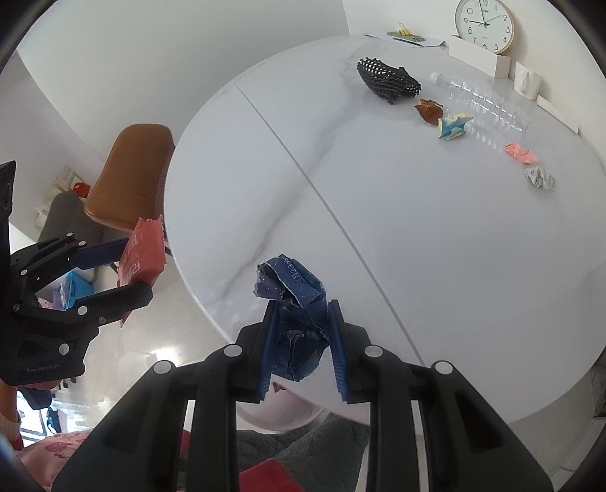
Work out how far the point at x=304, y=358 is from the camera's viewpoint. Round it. 11 centimeters.
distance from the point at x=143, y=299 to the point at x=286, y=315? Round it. 9 centimeters.
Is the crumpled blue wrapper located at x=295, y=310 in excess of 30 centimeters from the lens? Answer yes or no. No.
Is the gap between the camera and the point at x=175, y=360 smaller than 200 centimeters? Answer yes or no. Yes.
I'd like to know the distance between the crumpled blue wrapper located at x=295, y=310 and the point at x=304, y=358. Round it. 3 centimeters.
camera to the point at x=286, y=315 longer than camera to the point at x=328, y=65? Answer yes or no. No.
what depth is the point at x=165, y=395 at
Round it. 5 centimeters.
